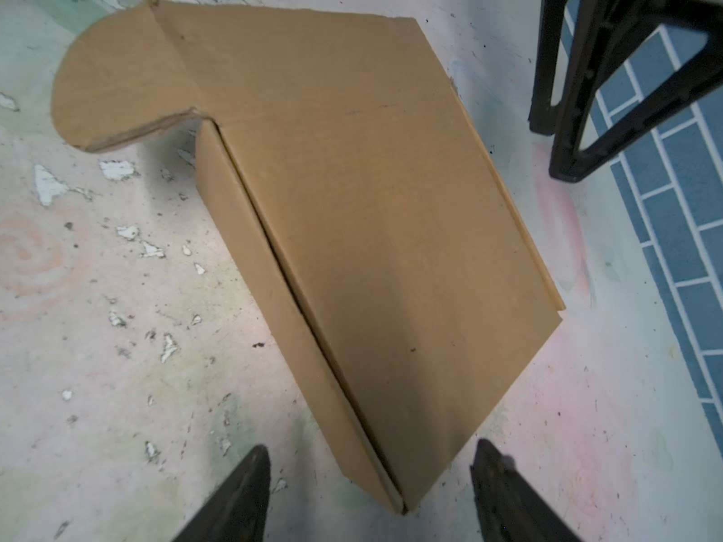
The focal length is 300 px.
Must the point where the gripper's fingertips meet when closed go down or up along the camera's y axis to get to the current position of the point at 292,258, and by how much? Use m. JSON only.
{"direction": "up", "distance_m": 0.058}

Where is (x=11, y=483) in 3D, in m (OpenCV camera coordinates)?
(-0.116, 0.065, 0.100)

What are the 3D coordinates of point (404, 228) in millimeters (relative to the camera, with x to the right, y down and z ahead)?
(20, -18, 144)

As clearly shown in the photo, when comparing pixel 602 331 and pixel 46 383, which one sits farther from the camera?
pixel 602 331

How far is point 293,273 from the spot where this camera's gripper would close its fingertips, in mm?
62

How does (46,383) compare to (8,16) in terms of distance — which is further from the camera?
(8,16)

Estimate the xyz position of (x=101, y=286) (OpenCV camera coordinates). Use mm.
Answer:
(-105, 6, 126)

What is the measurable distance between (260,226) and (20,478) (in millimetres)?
112

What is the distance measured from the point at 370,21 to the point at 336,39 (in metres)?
0.032

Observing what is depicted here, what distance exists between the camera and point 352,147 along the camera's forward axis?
0.142 m

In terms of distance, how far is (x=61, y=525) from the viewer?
0.103 meters

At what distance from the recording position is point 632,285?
375 mm

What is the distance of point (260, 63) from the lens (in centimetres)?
13.1

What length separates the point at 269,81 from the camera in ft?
0.427

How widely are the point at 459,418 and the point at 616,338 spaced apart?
0.303 metres

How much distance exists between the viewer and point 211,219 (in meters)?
0.154

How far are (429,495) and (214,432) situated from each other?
0.402 feet

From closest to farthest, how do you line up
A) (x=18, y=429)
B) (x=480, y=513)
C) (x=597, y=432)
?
(x=480, y=513) → (x=18, y=429) → (x=597, y=432)

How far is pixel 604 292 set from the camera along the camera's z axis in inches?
13.21

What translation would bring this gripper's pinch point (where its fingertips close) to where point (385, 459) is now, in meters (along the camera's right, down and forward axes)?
(0.008, 0.011, 0.019)

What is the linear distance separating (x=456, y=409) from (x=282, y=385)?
8.2cm

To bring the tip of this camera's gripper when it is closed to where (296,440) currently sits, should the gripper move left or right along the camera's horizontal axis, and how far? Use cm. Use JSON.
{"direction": "left", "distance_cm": 3.2}

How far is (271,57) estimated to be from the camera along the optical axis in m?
0.134

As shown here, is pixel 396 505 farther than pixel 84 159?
No

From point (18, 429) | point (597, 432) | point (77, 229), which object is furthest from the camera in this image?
point (597, 432)

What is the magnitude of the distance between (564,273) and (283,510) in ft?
1.017

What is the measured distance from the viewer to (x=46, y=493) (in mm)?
103
